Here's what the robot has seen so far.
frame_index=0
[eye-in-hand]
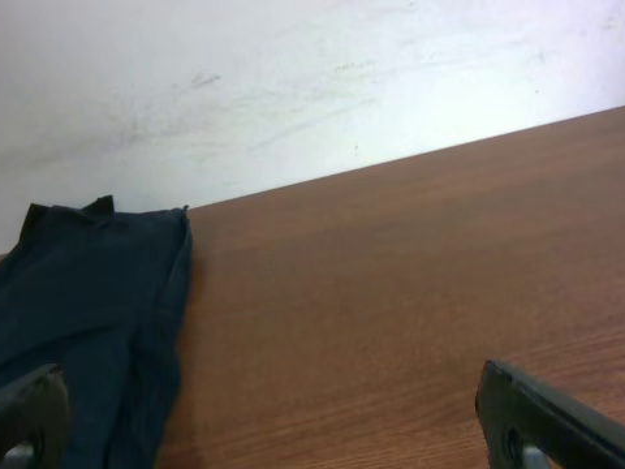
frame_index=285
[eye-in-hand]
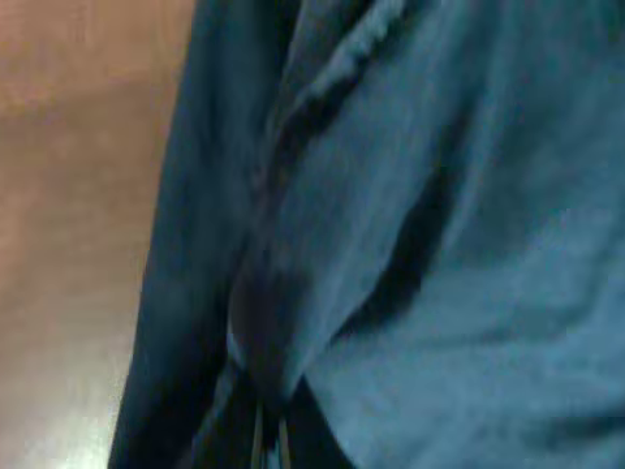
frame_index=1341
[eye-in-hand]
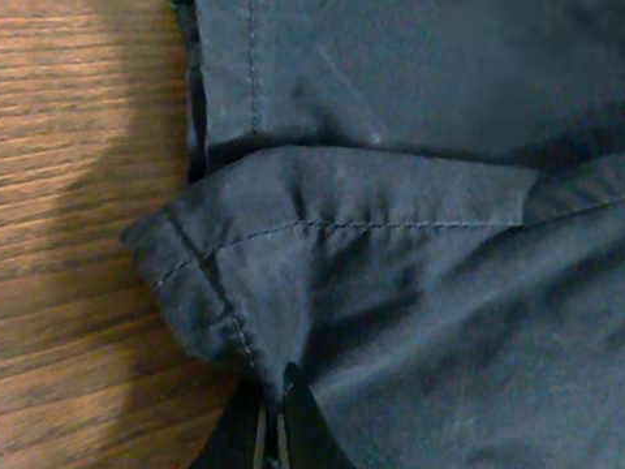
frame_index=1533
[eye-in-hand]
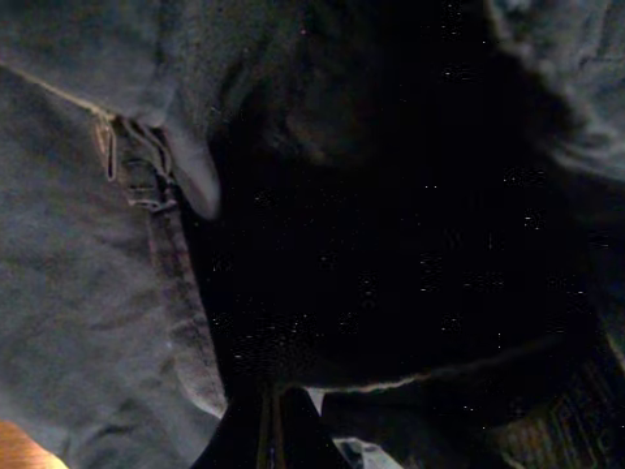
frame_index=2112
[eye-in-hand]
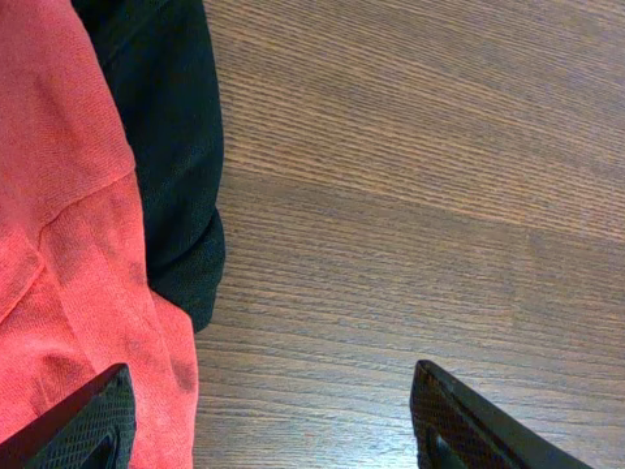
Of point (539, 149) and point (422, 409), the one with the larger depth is point (539, 149).
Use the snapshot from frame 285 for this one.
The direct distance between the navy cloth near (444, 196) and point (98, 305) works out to 14.0 cm.
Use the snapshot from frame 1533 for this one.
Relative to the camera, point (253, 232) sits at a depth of 17.4 cm.
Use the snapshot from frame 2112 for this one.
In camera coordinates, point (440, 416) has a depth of 8.2 cm.
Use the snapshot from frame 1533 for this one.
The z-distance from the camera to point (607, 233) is 20.1 cm.
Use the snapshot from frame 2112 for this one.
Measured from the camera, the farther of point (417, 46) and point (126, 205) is point (417, 46).
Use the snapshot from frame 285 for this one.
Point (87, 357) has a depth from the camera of 15.7 cm.
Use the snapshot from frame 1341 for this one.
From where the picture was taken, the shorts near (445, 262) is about 12.5 cm away.
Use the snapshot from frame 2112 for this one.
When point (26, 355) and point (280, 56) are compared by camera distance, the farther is point (280, 56).
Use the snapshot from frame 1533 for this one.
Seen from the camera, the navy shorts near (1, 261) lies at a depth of 15.5 cm.
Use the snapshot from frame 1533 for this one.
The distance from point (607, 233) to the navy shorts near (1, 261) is 25.8 cm.
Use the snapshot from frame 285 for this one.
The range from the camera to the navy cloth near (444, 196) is 17.0 cm.
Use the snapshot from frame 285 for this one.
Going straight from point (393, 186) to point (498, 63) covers 5.9 cm.
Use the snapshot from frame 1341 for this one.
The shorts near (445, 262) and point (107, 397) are 9.4 cm apart.
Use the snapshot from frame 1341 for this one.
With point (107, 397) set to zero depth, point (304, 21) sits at 2.8 cm.
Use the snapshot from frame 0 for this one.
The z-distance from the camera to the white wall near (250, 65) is 54.2 cm.
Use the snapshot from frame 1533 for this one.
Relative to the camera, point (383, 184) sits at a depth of 17.9 cm.
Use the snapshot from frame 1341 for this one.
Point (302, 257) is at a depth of 10.6 cm.
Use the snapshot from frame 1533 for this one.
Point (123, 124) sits 14.4 cm from the camera.
